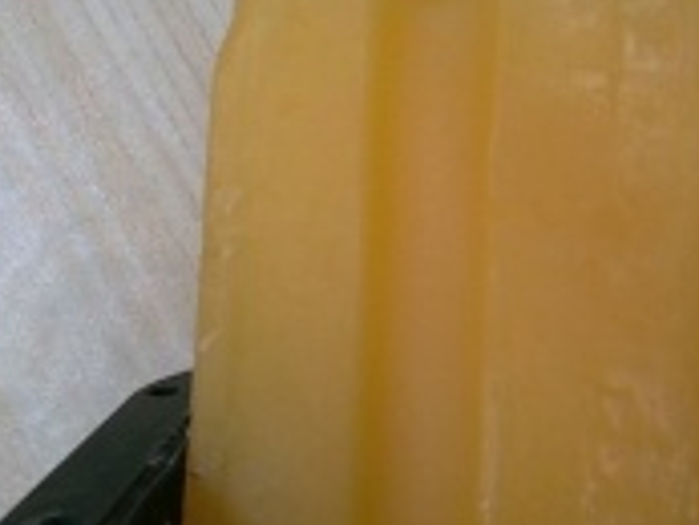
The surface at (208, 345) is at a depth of 7.5 centimeters.
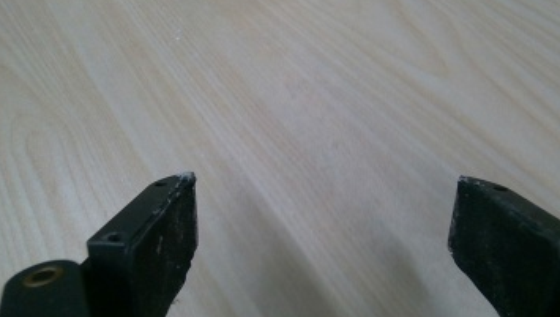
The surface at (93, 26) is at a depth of 18.7 centimeters.
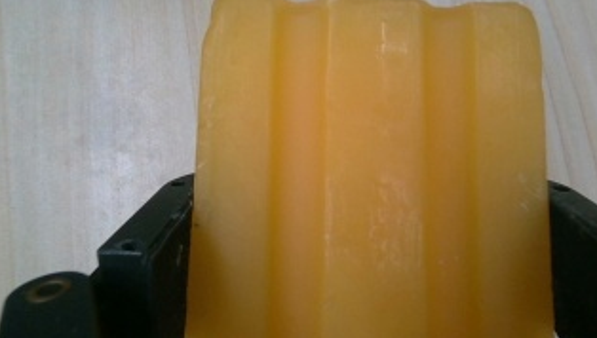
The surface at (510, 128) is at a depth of 7.4 centimeters.
